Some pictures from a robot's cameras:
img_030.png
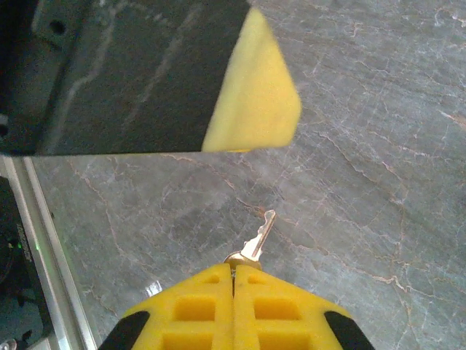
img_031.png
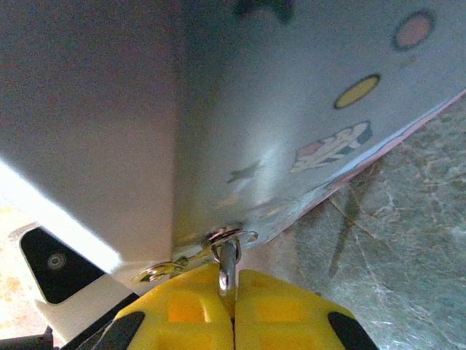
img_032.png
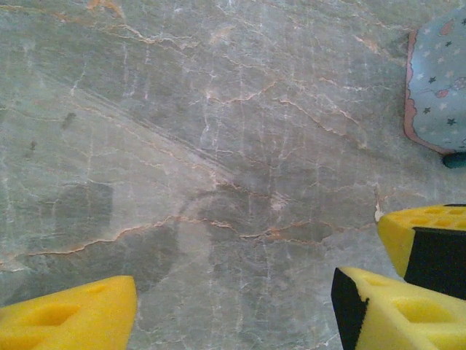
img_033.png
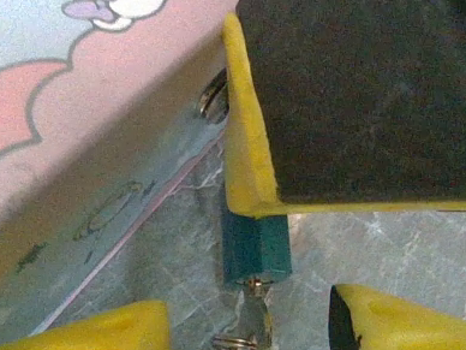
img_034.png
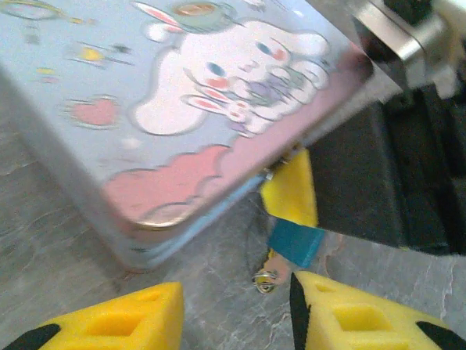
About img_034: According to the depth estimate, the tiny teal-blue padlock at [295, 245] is 16 centimetres from the camera.
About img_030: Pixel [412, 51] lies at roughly 30 centimetres from the camera.
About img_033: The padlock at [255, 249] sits 10 centimetres from the camera.
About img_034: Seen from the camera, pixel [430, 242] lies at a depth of 11 centimetres.
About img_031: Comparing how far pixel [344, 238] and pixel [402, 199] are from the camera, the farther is pixel [344, 238].
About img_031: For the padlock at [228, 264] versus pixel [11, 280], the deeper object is pixel [11, 280].
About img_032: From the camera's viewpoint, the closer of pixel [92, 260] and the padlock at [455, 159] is pixel [92, 260].
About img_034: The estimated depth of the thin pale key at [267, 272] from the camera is 17 centimetres.
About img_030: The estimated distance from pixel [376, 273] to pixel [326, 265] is 4 centimetres.
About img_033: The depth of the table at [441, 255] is 16 centimetres.
